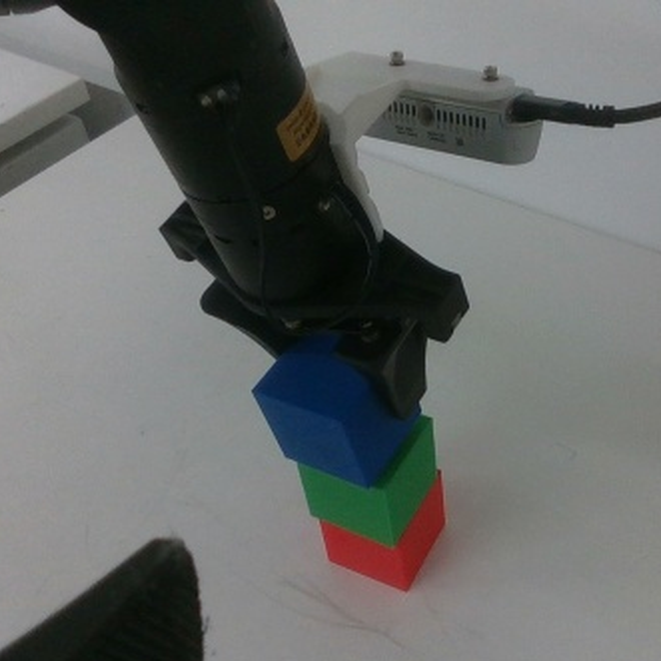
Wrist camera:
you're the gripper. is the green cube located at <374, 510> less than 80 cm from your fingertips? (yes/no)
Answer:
yes
